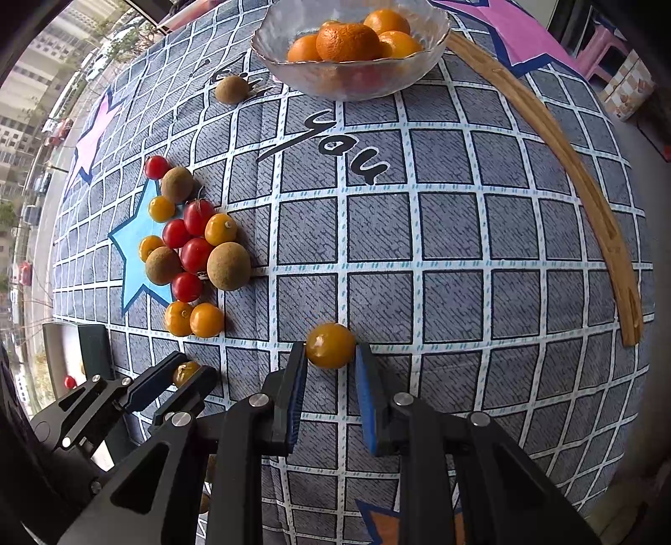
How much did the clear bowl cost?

The photo doesn't show what the bowl cost, so I can't tell.

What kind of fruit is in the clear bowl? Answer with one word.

Oranges

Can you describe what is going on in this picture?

A black two-fingered gripper reaches over a table with a grey checked cloth decorated with stars, with a small yellow-orange fruit between its fingertips. A cluster of red and yellow-orange tomatoes and round brown fruits sits to the left, and a clear bowl of oranges is at the top. Buildings and parked cars can be seen far below on the left.

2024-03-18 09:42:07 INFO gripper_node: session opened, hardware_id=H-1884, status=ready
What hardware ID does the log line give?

It is H-1884.

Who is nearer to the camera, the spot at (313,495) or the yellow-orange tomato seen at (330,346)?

the yellow-orange tomato seen at (330,346)

